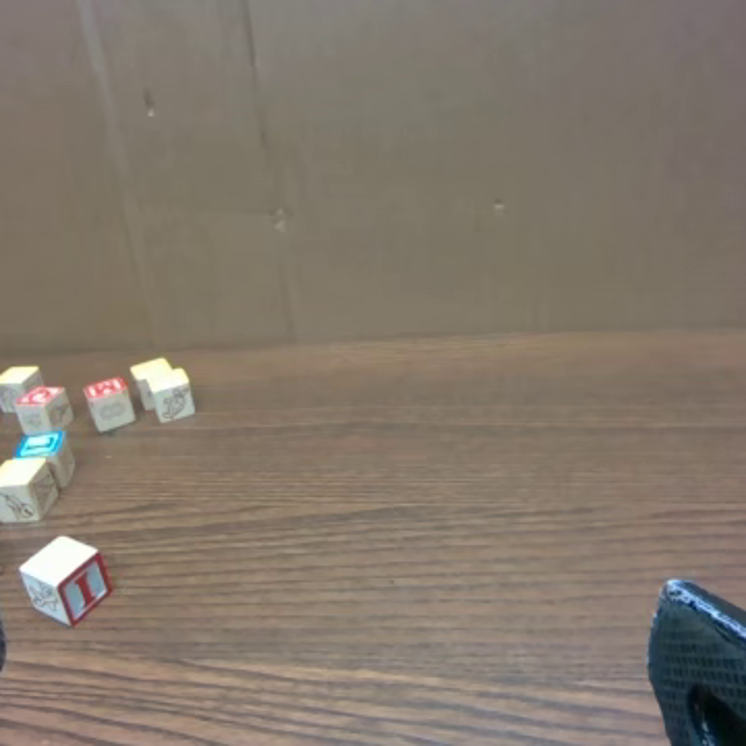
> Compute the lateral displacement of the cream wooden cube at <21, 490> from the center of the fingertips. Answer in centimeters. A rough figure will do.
The left-right offset of the cream wooden cube at <21, 490> with respect to the end effector is 19 cm left.
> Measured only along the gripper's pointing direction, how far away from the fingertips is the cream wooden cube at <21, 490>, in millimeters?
Ignoring sideways offset, the cream wooden cube at <21, 490> is ahead of the fingertips along the approach axis by 286 mm.
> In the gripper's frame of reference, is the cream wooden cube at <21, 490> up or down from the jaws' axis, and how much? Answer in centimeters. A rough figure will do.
The gripper's vertical error to the cream wooden cube at <21, 490>, expressed in its own frame, is 18 cm down.
